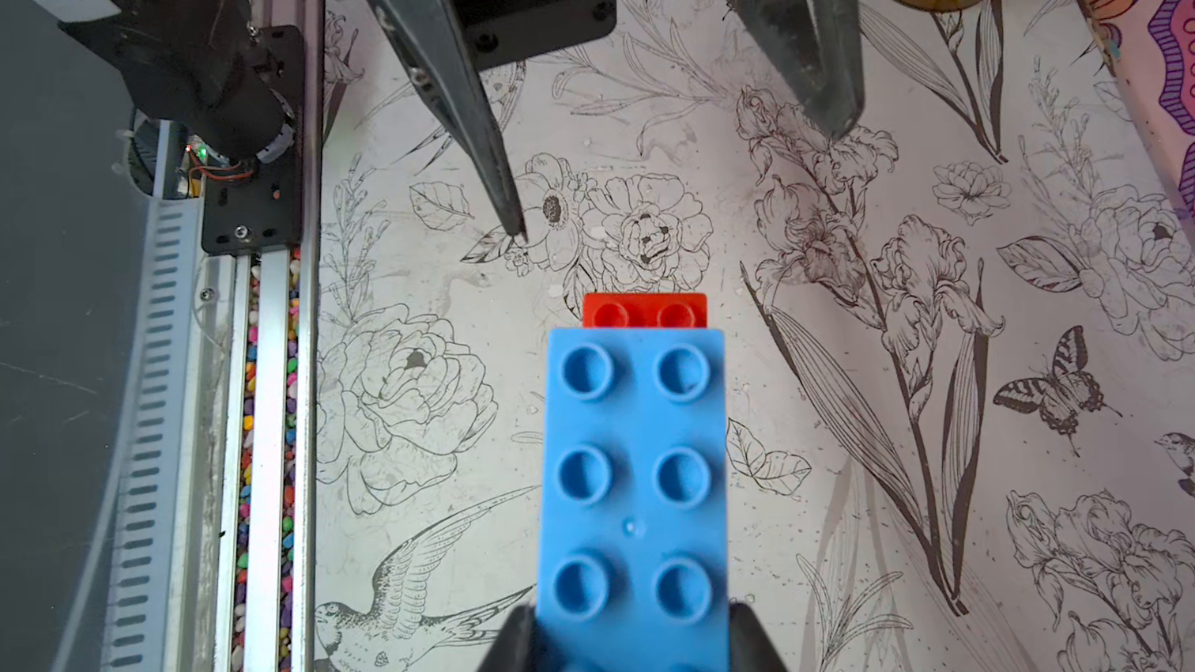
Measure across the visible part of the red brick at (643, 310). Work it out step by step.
Real size ≈ 3.0 cm
Edge pixels: (582, 310), (707, 310)
Size in the image = 707 - 582 = 125 px
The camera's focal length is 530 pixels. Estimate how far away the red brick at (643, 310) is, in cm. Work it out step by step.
Depth = focal length · real size / size in the image = 530 · 3.0 / 125 = 12.7 cm
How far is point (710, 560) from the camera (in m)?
0.086
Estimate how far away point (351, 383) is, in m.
0.393
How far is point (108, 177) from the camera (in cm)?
42.9
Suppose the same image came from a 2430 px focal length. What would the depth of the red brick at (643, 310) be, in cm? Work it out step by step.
Depth = focal length · real size / size in the image = 2430 · 3.0 / 125 = 58.3 cm
